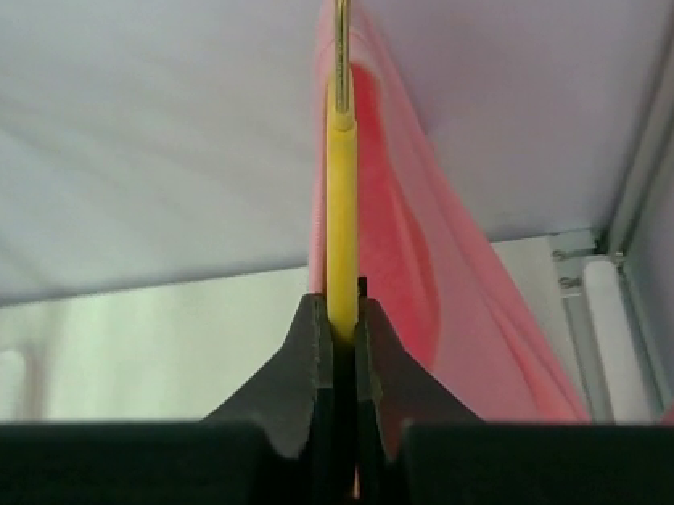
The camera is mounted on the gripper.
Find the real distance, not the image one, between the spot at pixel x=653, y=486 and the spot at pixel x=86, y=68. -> The distance from the spot at pixel x=653, y=486 to the spot at pixel x=86, y=68 is 43.4cm.
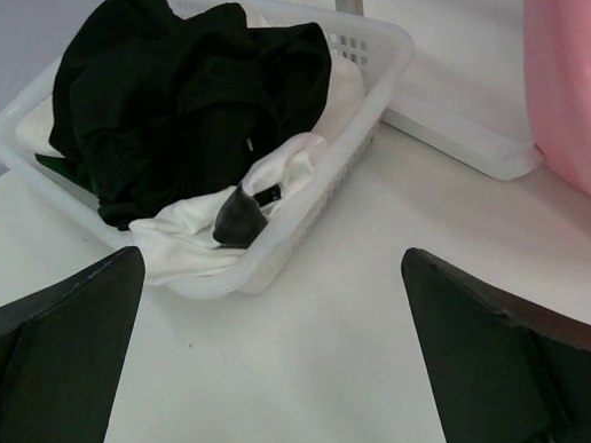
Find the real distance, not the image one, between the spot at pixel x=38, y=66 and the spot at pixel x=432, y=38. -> The distance from the spot at pixel x=38, y=66 to the spot at pixel x=432, y=38 is 44.9cm.
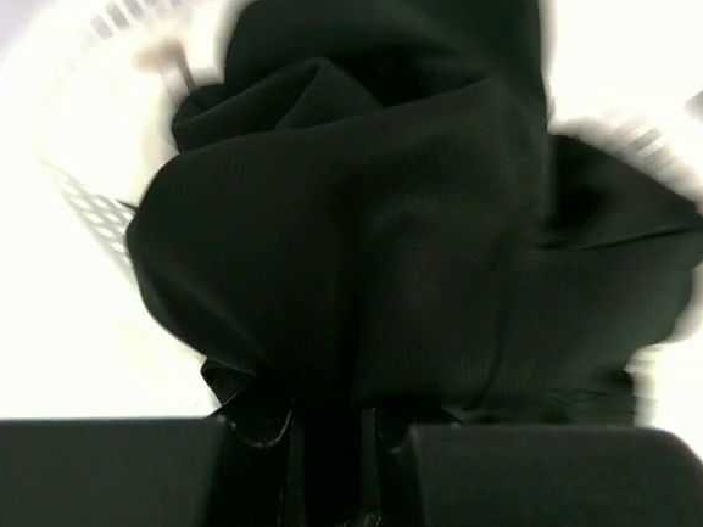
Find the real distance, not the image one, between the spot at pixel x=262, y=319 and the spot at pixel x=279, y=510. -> The distance from the spot at pixel x=262, y=319 to the spot at pixel x=279, y=510 is 3.3cm.
